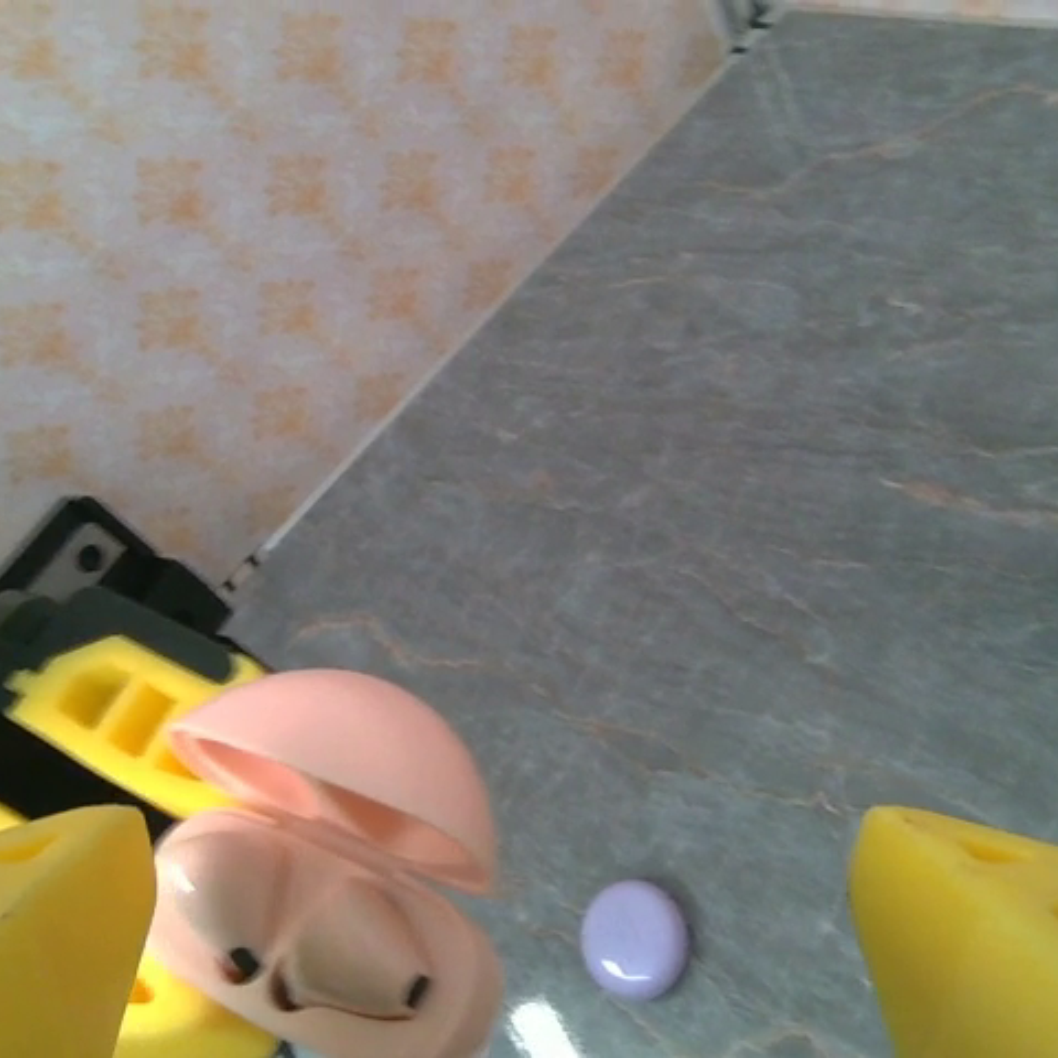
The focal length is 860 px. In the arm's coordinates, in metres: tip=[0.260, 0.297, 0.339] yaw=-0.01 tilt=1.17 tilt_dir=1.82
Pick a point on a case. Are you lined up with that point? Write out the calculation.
Case: at (322, 948)
Spot straight below the gripper: (507, 848)
Gap right in the picture: about -0.023 m
Gap up in the picture: about -0.008 m
Picture right, in the arm's axes = (cos(yaw), sin(yaw)) = (cos(-0.01), sin(-0.01)) = (1.000, -0.010)
Picture up, in the arm's axes = (-sin(yaw), cos(yaw)) = (0.010, 1.000)
Move = gap right * picture right + gap up * picture up = -0.023 * (1.000, -0.010) + (-0.008) * (0.010, 1.000) = (-0.023, -0.008) m
New position = tip + move = (0.260, 0.297) + (-0.023, -0.008) = (0.237, 0.289) m
Distance to move = sqrt((-0.023)^2 + (-0.008)^2) = 0.024 m
Lined up (within 0.02 m)? 0.024 >= 0.02, so no
